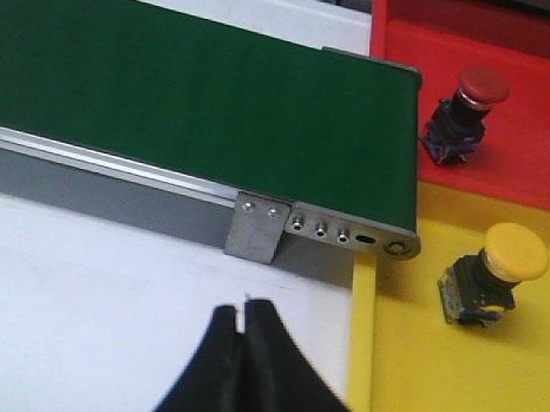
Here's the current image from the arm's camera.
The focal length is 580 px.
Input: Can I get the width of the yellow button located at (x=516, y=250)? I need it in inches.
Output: 1.4
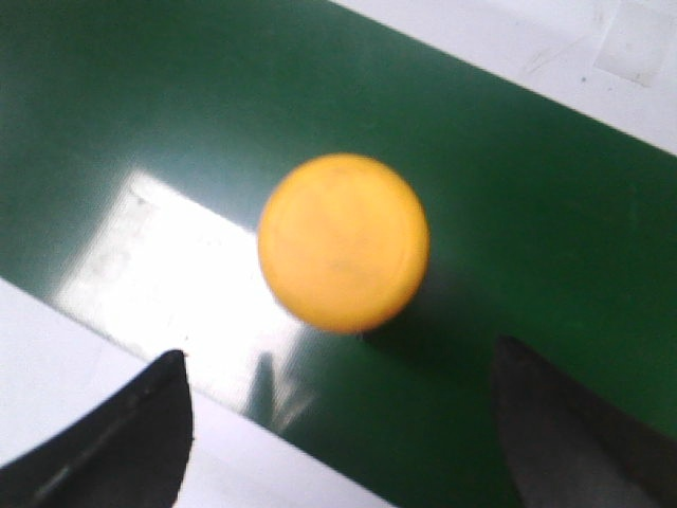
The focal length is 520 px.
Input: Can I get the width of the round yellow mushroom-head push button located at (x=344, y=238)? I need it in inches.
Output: 1.4
